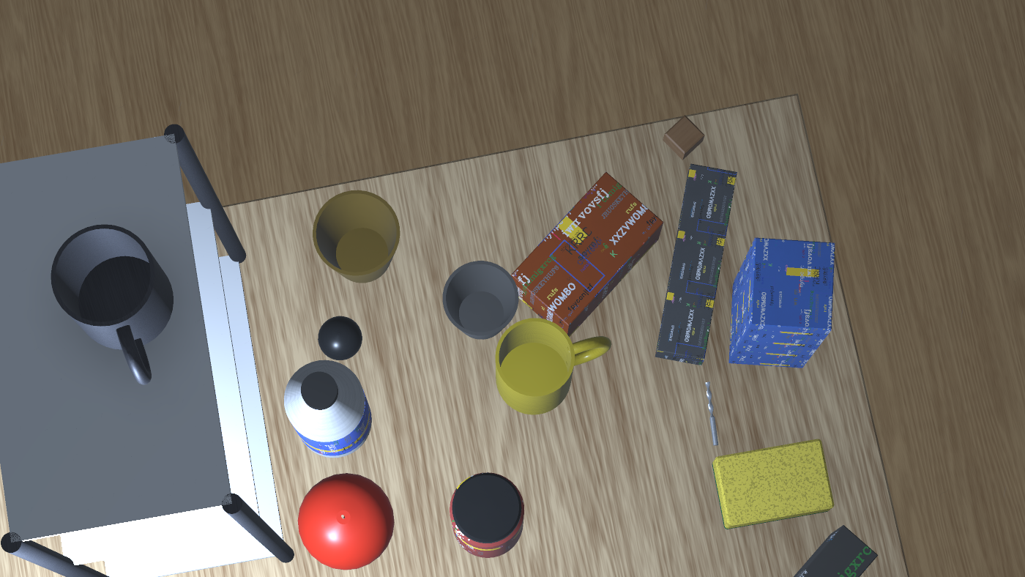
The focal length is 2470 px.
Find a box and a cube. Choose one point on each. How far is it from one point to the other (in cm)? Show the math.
Box: at (695, 264), depth ~ 219.8 cm
Cube: at (683, 137), depth ~ 223.1 cm
Offset across the image ~ 11.6 cm
Depth offset = 223.1 - 219.8 = 3.3 cm
Total distance = sqrt(offset across the image**2 + depth offset**2) = sqrt(11.6**2 + 3.3**2) = 12.1 cm
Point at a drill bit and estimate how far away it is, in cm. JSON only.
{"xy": [712, 416], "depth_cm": 220.6}
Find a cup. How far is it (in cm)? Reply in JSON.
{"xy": [356, 235], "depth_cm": 223.5}
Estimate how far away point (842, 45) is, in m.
3.024
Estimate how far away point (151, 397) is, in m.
1.764
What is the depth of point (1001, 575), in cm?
290.3
